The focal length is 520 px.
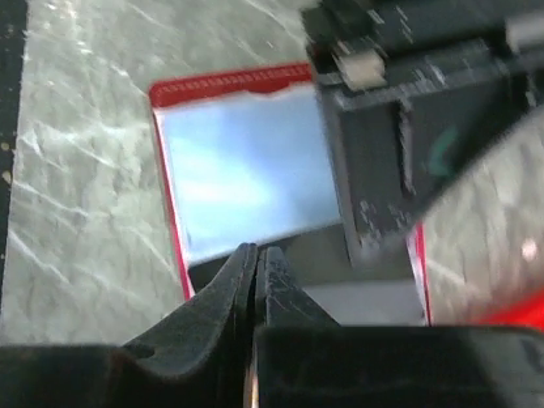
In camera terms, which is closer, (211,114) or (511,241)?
(211,114)

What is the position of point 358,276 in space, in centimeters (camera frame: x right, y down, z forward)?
(3.5, 2.9, 20.6)

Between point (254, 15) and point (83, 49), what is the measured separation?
0.228 feet

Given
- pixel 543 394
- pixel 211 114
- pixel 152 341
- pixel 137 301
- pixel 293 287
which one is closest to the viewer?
pixel 543 394

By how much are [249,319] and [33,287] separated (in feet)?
0.515

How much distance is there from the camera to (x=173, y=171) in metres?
0.206

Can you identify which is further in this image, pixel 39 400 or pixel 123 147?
pixel 123 147

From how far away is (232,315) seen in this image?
3.67 inches

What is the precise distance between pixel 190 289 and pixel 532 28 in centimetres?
15.5

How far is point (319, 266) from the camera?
0.206m

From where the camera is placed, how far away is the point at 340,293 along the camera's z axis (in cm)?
20.4

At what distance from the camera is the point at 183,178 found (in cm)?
20.6

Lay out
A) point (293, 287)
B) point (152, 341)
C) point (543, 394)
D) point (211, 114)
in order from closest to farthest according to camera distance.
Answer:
point (543, 394)
point (152, 341)
point (293, 287)
point (211, 114)

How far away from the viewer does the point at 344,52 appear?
12.3cm

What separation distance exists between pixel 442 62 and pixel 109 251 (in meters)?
0.150

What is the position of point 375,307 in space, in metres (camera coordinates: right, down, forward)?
(0.041, 0.041, 0.205)

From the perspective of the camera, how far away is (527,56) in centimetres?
13.4

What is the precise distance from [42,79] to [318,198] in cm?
12.0

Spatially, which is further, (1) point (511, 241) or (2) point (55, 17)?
(1) point (511, 241)

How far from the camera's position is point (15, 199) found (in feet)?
0.689

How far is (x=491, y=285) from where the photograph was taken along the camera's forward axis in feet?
0.744

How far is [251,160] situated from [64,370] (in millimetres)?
172

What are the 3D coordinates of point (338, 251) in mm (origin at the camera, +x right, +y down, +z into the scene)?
(27, 19, 208)
